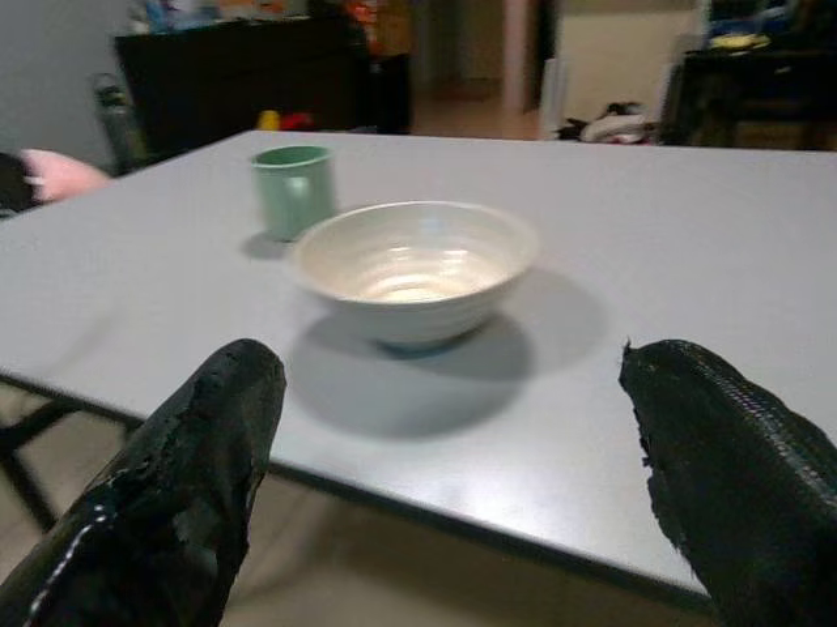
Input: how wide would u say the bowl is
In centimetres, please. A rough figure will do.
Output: 14 cm
